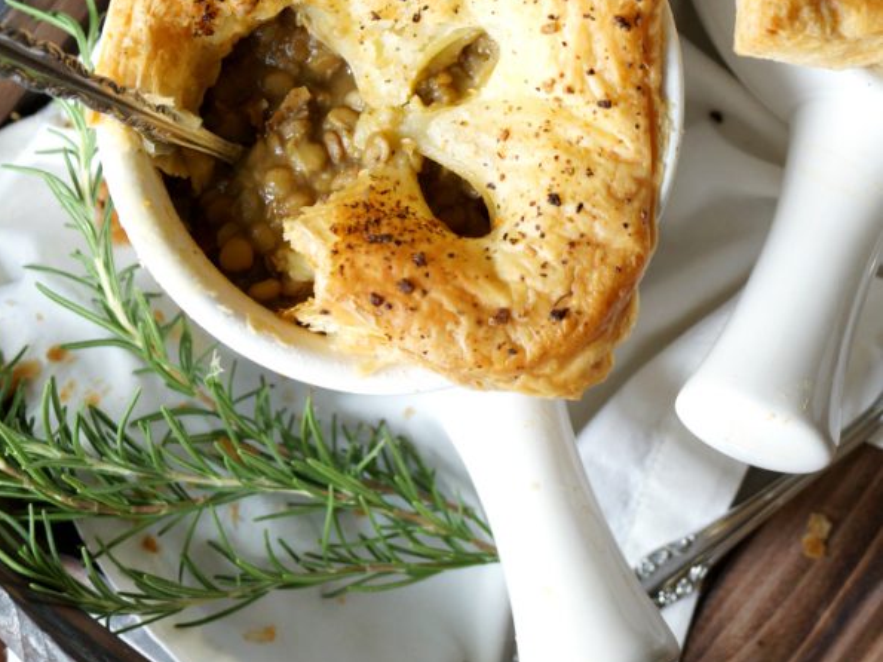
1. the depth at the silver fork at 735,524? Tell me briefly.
Approximately 20.2in.
